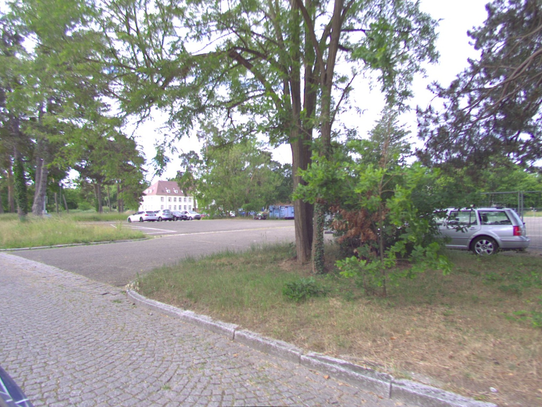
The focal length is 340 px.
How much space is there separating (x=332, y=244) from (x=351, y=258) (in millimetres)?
2625

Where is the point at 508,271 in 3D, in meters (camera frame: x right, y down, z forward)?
(5.16, 1.45, 7.51)

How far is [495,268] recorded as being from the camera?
7.62 m

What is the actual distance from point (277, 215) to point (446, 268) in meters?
35.2

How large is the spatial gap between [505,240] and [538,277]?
118 inches

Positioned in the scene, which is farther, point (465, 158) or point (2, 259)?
point (2, 259)

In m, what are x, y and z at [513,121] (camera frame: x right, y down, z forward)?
(5.44, -1.79, 7.73)

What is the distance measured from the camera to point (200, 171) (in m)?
8.80

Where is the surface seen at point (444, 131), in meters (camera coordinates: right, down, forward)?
(3.55, -1.44, 7.01)

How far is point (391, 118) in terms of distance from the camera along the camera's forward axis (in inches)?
167

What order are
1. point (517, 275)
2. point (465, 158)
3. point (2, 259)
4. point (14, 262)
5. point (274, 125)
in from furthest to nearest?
1. point (2, 259)
2. point (14, 262)
3. point (465, 158)
4. point (517, 275)
5. point (274, 125)

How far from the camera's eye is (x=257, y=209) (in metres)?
43.5

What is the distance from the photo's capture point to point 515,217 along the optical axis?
376 inches

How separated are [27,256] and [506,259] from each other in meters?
14.8

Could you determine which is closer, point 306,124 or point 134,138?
point 306,124

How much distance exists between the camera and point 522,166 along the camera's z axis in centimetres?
1181

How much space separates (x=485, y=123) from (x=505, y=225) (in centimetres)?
335

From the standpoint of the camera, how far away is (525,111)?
24.6 ft

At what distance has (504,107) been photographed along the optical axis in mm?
7270

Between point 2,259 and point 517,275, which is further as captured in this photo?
point 2,259

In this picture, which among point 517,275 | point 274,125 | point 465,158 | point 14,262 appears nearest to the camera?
point 274,125

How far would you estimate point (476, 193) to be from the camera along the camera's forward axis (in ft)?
22.1

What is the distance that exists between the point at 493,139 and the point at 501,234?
3.65m
